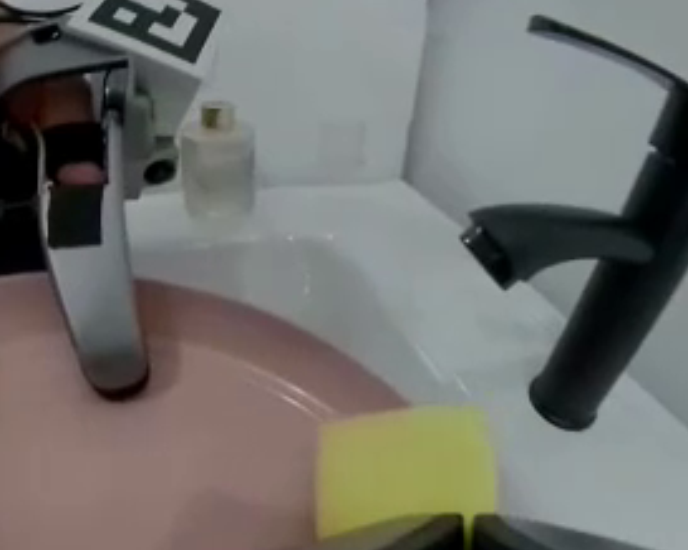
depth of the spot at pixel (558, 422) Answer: About 17.9 centimetres from the camera.
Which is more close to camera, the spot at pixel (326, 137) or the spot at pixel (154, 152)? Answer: Looks like the spot at pixel (154, 152).
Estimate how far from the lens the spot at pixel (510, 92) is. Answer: Approximately 33.3 centimetres.
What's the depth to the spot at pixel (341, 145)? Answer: The depth is 46.8 centimetres.
